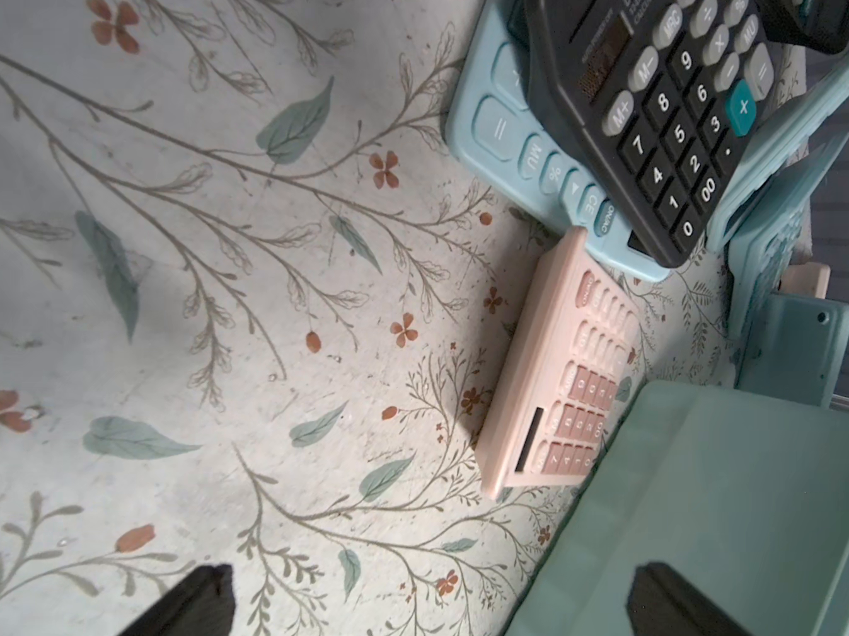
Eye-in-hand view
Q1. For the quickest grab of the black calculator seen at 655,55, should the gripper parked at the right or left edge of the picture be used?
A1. right

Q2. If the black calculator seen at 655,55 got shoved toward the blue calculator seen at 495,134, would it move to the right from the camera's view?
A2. no

